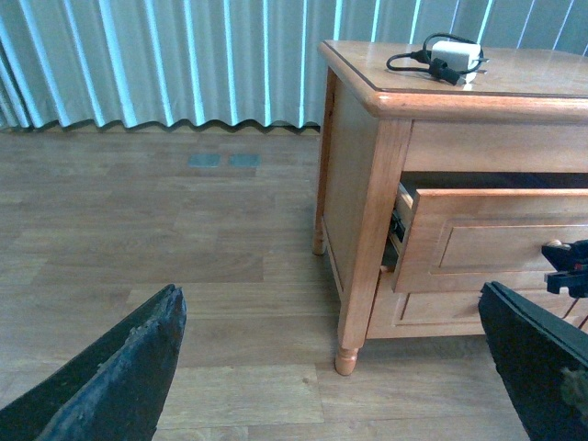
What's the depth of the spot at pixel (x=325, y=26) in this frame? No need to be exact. 1.6 metres
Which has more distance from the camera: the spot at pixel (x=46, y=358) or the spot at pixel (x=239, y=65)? The spot at pixel (x=239, y=65)
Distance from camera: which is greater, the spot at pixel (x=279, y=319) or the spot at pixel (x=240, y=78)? The spot at pixel (x=240, y=78)
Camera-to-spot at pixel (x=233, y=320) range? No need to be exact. 0.8 metres
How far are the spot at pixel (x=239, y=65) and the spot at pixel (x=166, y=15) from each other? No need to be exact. 0.4 metres
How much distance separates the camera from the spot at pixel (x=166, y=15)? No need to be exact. 1.5 metres
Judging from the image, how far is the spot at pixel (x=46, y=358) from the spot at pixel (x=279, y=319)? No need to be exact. 0.5 metres
